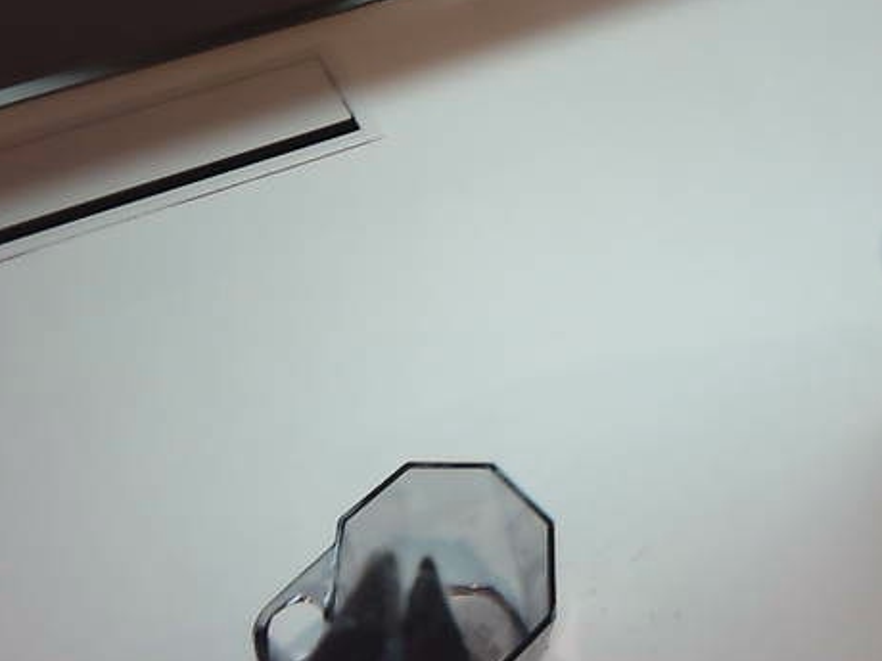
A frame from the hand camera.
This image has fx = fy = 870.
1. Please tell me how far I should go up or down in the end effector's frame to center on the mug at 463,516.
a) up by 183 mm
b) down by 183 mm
b
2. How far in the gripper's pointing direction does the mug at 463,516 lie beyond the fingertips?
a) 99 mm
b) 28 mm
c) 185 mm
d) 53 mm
c
